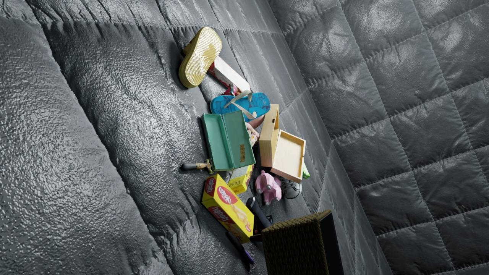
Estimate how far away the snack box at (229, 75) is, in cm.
136.7
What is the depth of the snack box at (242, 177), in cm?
108.6
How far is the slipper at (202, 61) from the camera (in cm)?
113.1
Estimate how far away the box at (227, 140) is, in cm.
106.0
